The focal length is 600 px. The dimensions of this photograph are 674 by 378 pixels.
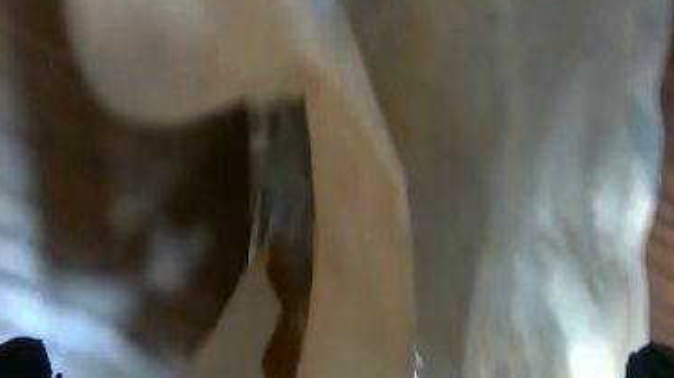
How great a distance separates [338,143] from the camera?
11.1cm

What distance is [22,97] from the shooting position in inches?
4.20

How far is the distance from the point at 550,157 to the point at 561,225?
16 mm

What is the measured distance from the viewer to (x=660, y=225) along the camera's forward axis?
0.459 ft

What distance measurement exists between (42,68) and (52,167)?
0.02 meters

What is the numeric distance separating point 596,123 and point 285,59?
2.65 inches

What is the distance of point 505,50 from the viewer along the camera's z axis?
114mm

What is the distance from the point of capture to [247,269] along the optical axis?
0.12m

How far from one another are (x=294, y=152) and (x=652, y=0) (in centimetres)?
8.1

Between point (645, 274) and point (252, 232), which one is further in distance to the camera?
point (645, 274)

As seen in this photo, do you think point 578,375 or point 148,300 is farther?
point 578,375

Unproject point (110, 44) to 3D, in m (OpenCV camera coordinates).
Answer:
(-0.041, -0.026, 0.106)

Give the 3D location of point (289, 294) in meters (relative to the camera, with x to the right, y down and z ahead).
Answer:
(-0.010, 0.021, 0.122)

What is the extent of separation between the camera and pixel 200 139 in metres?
0.12

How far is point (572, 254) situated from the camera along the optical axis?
0.435 ft

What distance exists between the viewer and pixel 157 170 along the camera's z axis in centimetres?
11.5

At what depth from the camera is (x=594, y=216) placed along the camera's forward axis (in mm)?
132

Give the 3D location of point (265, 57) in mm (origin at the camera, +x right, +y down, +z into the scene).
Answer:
(-13, -25, 111)

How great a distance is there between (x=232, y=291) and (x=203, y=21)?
5.6 centimetres

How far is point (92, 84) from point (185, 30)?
20mm

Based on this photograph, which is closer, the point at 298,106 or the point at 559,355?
the point at 298,106
